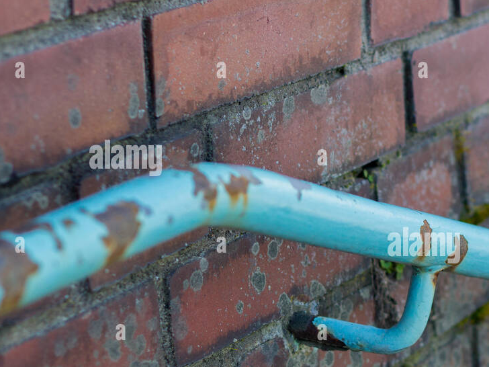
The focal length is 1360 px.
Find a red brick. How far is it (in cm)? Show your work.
Pixel: (252, 42)
Edges: (155, 77), (361, 4)
Size in pixels = sqrt((361 - 155)**2 + (77 - 4)**2) = 219 px
Real size ~ 15.6 cm
Depth = focal length * real size / size in pixels = 1360 * 15.6 / 219 = 96.9 cm
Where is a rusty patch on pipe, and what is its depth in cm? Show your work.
Pixel: (119, 228)
Edges: (112, 263), (124, 201)
Size in pixels = sqrt((124 - 112)**2 + (263 - 201)**2) = 63 px
Real size ~ 3.5 cm
Depth = focal length * real size / size in pixels = 1360 * 3.5 / 63 = 75.6 cm
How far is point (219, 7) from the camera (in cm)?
95.2
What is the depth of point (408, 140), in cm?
113.8
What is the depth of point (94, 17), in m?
0.884
